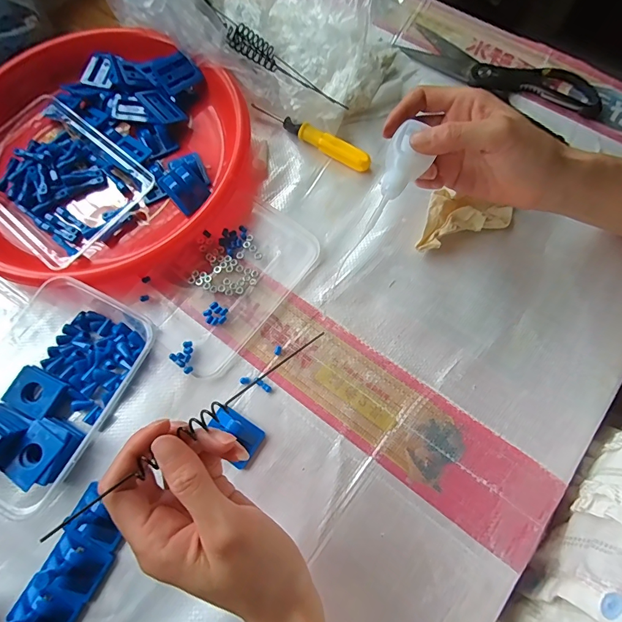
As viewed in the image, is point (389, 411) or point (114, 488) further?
point (389, 411)

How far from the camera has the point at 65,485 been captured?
0.32 m

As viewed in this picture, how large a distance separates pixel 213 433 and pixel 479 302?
0.832ft

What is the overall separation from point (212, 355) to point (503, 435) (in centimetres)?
24.9

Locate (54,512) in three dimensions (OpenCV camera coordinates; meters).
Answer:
(-0.205, 0.162, 0.316)

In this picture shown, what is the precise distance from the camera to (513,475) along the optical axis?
30.2 centimetres

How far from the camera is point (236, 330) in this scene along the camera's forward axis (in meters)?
0.35

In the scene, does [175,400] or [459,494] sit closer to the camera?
[459,494]

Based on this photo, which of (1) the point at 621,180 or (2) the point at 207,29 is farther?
(2) the point at 207,29

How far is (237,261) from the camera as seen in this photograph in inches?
14.57

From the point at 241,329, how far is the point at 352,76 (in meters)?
0.28

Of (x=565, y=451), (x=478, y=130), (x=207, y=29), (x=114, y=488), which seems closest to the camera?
(x=114, y=488)

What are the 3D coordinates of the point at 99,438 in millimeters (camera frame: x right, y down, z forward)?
(-178, 108, 332)

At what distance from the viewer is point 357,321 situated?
0.35 meters

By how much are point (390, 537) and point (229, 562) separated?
0.468ft

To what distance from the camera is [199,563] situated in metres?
0.20

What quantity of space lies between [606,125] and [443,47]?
0.639 feet

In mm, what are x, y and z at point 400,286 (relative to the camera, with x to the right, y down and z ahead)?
(82, -22, 361)

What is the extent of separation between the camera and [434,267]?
367mm

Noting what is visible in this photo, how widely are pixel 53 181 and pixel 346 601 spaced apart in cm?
45.6

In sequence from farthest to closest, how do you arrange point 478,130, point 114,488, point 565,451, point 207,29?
point 207,29 → point 565,451 → point 478,130 → point 114,488

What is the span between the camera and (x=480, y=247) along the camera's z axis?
368mm

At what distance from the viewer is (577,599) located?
10.25 inches
